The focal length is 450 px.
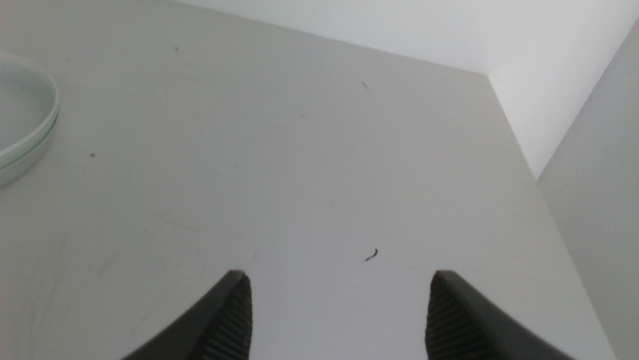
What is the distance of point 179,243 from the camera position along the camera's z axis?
0.29 metres

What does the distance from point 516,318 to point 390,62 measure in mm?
379

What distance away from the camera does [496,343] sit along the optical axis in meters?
0.08

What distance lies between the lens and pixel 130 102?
1.293 feet

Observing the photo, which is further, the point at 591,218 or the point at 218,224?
the point at 591,218

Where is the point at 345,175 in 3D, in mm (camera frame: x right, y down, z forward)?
(22, -3, 369)

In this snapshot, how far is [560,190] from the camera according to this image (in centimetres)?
64.8

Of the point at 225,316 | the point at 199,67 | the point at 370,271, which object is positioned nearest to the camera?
the point at 225,316

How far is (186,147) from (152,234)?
0.09 m

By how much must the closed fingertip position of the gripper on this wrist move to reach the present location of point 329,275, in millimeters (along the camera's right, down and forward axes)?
(0, 30, 170)

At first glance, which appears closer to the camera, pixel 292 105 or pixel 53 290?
pixel 53 290

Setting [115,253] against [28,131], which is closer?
[115,253]

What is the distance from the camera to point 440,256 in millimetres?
322

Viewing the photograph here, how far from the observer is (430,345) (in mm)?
114

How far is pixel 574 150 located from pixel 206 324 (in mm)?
669

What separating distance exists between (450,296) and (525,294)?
24.4cm

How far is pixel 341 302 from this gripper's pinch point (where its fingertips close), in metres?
0.16

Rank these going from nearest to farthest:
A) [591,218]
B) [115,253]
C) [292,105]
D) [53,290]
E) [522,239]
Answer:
[53,290]
[115,253]
[522,239]
[292,105]
[591,218]

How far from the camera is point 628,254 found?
499 mm

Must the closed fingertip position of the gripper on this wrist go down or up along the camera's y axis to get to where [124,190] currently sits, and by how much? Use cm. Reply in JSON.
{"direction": "up", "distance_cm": 2.4}

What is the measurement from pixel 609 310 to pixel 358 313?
1.279 ft

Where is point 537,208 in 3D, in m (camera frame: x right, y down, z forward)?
(0.186, 0.025, 0.388)

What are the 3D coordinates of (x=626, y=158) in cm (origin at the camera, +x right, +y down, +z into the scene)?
(35.9, -2.4, 53.0)

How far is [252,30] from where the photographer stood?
22.58 inches

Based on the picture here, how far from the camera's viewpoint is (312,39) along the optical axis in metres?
0.59

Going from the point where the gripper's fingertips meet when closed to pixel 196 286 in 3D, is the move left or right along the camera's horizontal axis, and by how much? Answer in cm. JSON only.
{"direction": "left", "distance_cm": 7.9}

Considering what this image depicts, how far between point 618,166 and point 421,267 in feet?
1.23
